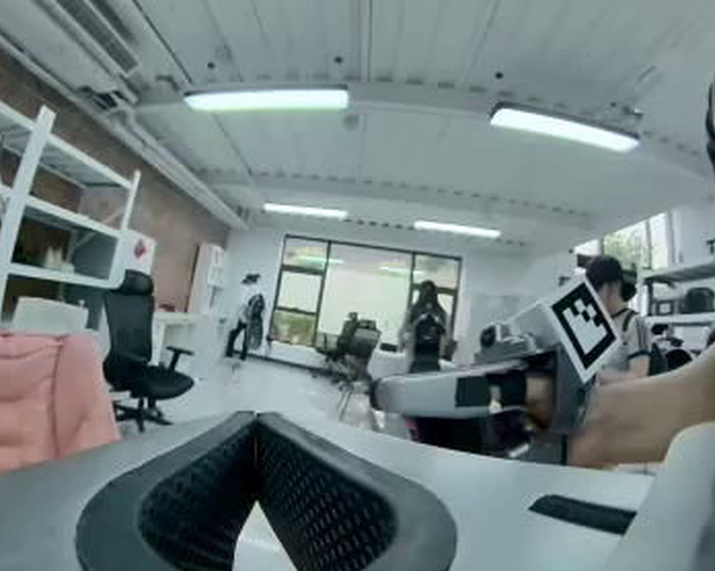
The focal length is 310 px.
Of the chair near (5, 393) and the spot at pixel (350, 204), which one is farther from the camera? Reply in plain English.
Looks like the spot at pixel (350, 204).
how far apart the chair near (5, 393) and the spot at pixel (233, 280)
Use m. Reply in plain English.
4.8 m
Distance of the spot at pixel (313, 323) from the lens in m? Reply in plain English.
Roughly 5.4 m.
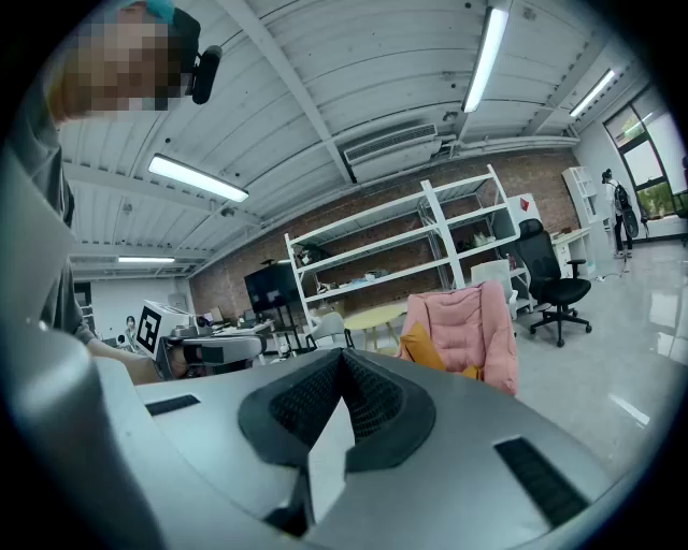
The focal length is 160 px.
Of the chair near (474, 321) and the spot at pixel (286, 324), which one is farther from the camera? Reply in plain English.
Looks like the spot at pixel (286, 324).
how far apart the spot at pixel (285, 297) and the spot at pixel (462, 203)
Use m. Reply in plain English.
3.3 m
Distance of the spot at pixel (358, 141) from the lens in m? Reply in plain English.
Roughly 1.9 m.
